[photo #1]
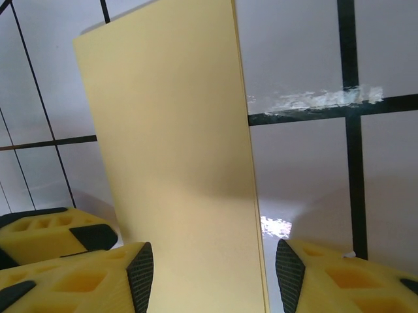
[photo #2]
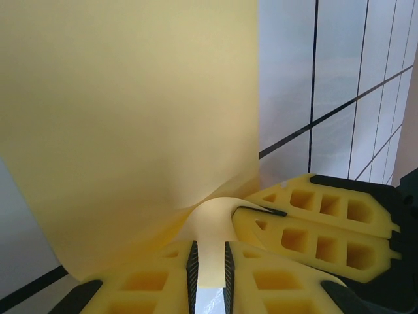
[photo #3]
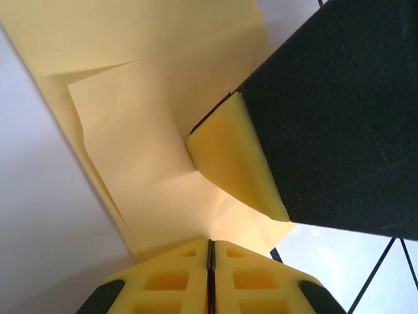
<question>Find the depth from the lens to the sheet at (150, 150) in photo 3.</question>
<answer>86 mm</answer>
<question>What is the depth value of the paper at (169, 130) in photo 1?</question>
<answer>117 mm</answer>
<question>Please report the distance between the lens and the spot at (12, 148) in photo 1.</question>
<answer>258 mm</answer>
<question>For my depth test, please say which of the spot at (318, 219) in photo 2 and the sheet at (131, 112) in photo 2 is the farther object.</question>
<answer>The spot at (318, 219) in photo 2</answer>
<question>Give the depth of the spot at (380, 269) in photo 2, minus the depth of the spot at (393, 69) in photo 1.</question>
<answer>31 mm</answer>
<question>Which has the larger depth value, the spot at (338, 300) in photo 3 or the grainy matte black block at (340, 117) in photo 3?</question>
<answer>The spot at (338, 300) in photo 3</answer>
